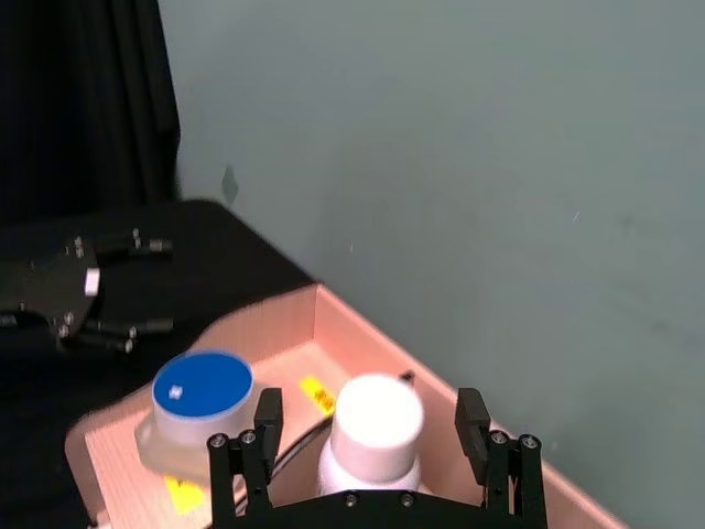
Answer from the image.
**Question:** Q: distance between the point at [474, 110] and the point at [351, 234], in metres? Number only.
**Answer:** 0.219

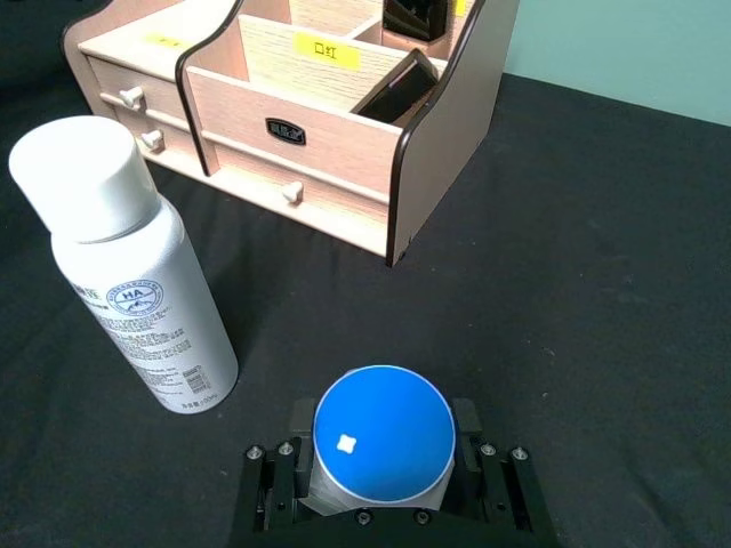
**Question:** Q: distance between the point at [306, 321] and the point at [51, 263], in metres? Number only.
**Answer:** 0.180

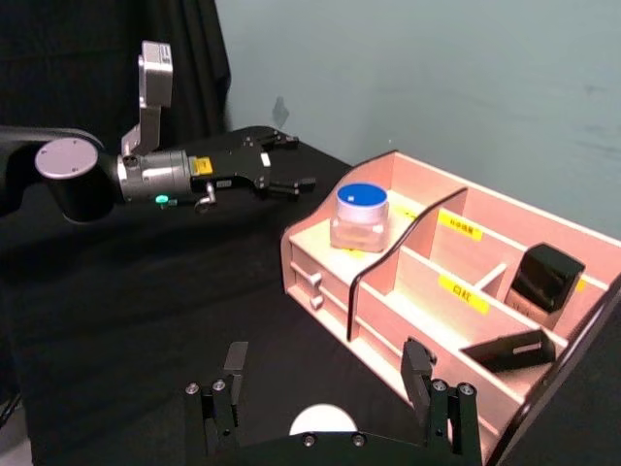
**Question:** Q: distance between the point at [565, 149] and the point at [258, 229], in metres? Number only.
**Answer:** 0.423

